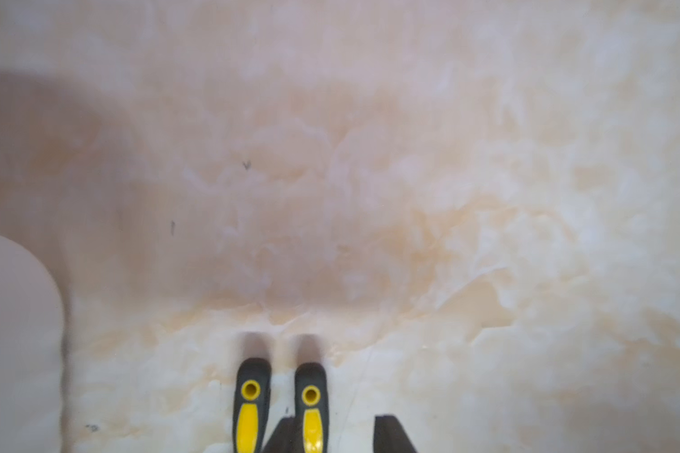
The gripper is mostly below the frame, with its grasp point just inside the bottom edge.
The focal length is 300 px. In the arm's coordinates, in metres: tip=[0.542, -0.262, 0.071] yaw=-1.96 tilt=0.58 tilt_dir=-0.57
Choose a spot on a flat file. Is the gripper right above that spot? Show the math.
Flat file: at (311, 433)
Going straight down, the gripper lands at: (325, 390)
Gap right in the image ≈ -0.006 m
Gap up in the image ≈ -0.018 m
Image right, in the arm's axes = (cos(yaw), sin(yaw)) = (cos(-1.96), sin(-1.96)) = (-0.379, -0.925)
Image up, in the arm's axes = (-sin(yaw), cos(yaw)) = (0.925, -0.379)
Move = gap right × image right + gap up × image up = -0.006 × (-0.379, -0.925) + (-0.018) × (0.925, -0.379) = (-0.014, 0.012) m
New position = tip + move = (0.542, -0.262) + (-0.014, 0.012) = (0.528, -0.250) m
Length of the move = √((-0.014)² + 0.012²) = 0.018 m
Lined up (within 0.02 m)? 0.018 < 0.02, so yes
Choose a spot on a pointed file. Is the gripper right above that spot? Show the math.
Pointed file: at (249, 425)
Going straight down, the gripper lands at: (325, 390)
Gap right in the image ≈ -0.033 m
Gap up in the image ≈ -0.014 m
Image right, in the arm's axes = (cos(yaw), sin(yaw)) = (cos(-1.96), sin(-1.96)) = (-0.379, -0.925)
Image up, in the arm's axes = (-sin(yaw), cos(yaw)) = (0.925, -0.379)
Move = gap right × image right + gap up × image up = -0.033 × (-0.379, -0.925) + (-0.014) × (0.925, -0.379) = (0.000, 0.036) m
New position = tip + move = (0.542, -0.262) + (0.000, 0.036) = (0.542, -0.226) m
Length of the move = √(0.000² + 0.036²) = 0.036 m
Lined up (within 0.02 m)? 0.036 ≥ 0.02, so no
